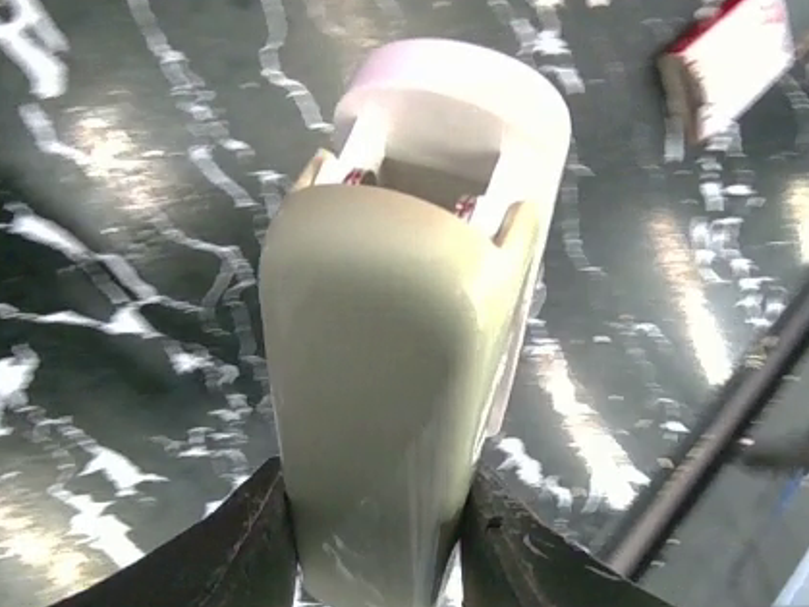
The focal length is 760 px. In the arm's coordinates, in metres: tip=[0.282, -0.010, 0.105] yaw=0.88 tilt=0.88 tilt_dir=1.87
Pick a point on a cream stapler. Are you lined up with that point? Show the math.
Cream stapler: at (404, 246)
Going straight down, the gripper lands at: (205, 398)
Error right in the image ≈ -0.033 m, ignoring height (the point only appears right of the landing spot because of the viewpoint)
Error up in the image ≈ 0.045 m
Image right, in the arm's axes = (cos(yaw), sin(yaw)) = (cos(0.88), sin(0.88)) = (0.637, 0.771)
Image up, in the arm's axes = (-sin(yaw), cos(yaw)) = (-0.771, 0.637)
Move = error right × image right + error up × image up = -0.033 × (0.637, 0.771) + 0.045 × (-0.771, 0.637) = (-0.056, 0.003) m
Target = tip + move = (0.282, -0.010) + (-0.056, 0.003) = (0.226, -0.007) m
Length of the move = √((-0.056)² + 0.003²) = 0.056 m
Lined up (within 0.02 m)? 0.056 ≥ 0.02, so no
